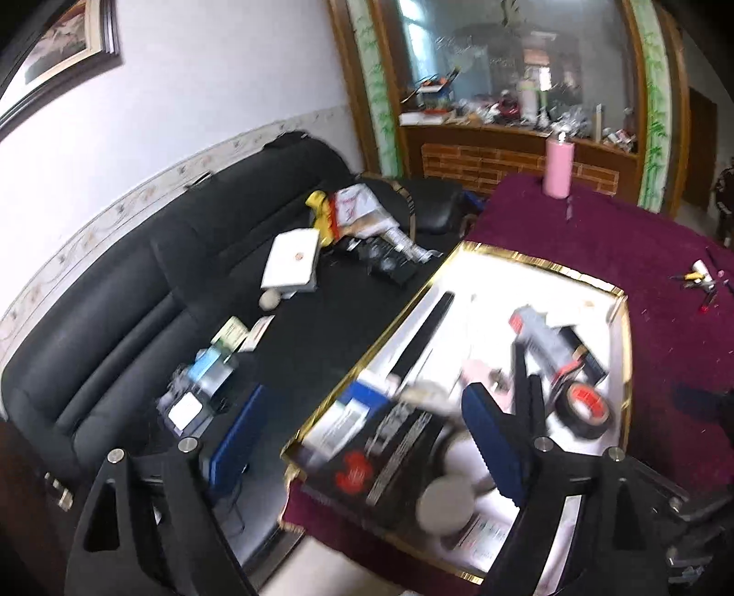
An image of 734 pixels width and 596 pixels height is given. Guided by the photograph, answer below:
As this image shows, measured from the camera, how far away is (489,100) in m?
0.98

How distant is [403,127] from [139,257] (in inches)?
51.59

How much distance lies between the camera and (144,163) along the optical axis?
70.5cm

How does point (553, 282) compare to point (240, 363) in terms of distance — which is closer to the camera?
point (553, 282)

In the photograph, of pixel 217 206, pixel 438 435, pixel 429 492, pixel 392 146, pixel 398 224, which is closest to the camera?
pixel 429 492

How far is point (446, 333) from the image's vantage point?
283 millimetres

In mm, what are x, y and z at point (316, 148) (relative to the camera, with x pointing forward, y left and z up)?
(1175, 237, 760)

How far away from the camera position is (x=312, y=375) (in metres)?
0.70

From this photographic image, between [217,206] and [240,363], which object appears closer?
[240,363]

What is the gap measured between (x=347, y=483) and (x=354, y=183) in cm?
142.6

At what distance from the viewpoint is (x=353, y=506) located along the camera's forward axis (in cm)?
13.9

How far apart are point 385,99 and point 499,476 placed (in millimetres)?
1693

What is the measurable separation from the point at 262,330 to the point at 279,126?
3.452 ft

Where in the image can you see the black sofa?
(114, 321)

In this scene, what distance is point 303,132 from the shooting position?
1.18 metres

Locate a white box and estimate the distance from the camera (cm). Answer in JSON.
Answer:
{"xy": [293, 263], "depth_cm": 92.5}

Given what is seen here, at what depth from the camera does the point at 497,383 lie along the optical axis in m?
0.20

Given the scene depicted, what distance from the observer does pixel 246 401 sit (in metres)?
0.09

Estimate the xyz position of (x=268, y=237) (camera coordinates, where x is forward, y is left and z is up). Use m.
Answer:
(0.983, 0.364, 0.262)
